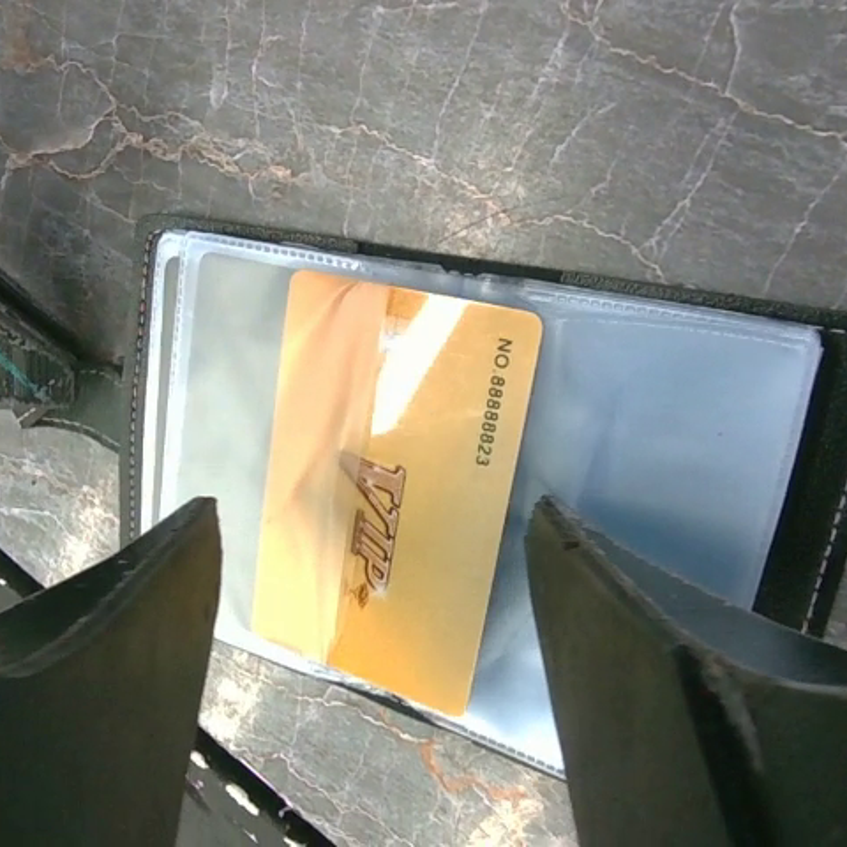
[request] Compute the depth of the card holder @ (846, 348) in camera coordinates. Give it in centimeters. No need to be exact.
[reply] 13 centimeters
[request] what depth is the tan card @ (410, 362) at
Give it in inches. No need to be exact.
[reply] 6 inches
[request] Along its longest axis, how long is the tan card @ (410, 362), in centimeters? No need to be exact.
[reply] 8 centimeters
